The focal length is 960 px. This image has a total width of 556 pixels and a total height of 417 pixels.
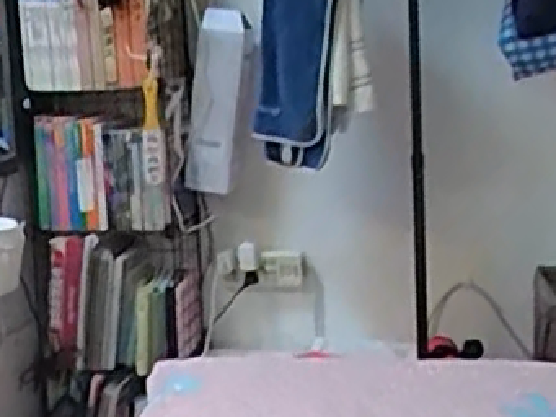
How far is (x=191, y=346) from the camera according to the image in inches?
80.63

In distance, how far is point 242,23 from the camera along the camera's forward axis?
1.815 metres

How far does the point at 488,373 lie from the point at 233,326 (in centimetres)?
68.6

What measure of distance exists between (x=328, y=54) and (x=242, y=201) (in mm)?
458

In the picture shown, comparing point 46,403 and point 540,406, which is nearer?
point 540,406

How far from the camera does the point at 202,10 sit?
74.30 inches

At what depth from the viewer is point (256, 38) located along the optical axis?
1.781 m

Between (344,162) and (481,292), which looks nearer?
(344,162)

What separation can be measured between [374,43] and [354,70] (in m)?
0.063

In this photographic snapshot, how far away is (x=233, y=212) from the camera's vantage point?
201.7 cm

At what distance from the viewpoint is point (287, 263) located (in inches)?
80.83

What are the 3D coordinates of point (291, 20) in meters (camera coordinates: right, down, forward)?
(0.023, -0.330, 1.668)

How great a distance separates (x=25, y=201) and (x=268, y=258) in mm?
530

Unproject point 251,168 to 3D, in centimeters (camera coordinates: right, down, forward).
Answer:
(-5.3, -8.1, 194.1)

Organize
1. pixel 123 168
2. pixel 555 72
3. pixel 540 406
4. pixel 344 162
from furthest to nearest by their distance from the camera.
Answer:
pixel 123 168 → pixel 344 162 → pixel 555 72 → pixel 540 406

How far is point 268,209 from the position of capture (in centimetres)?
197.9

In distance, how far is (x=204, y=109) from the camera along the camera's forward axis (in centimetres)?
192.6

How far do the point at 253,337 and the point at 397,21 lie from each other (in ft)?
2.659

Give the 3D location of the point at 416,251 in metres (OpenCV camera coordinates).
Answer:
(0.254, 0.079, 1.776)

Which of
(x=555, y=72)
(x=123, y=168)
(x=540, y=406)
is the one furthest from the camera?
(x=123, y=168)

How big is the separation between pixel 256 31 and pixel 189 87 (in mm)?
227

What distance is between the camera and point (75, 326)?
6.600 ft

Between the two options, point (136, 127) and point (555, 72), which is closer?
point (555, 72)
